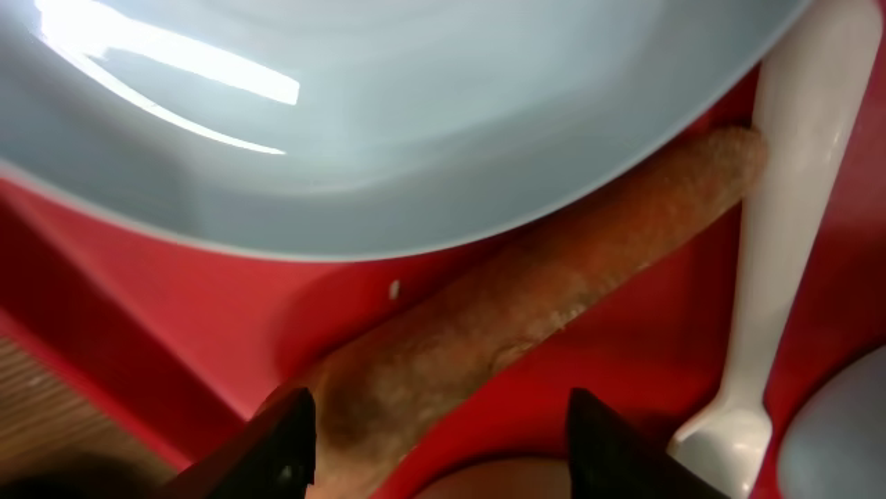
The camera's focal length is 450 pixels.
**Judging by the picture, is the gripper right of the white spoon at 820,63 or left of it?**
left

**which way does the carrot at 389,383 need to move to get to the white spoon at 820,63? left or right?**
right

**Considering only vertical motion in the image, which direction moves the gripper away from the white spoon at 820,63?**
down

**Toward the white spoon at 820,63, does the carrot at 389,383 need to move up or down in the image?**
up

